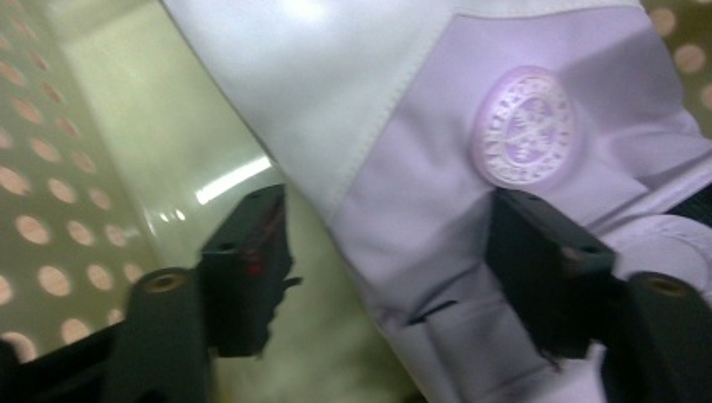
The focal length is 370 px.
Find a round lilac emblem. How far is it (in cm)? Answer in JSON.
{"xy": [524, 125], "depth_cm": 7.9}
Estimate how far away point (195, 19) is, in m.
0.082
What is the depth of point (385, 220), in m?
0.083
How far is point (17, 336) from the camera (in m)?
0.079
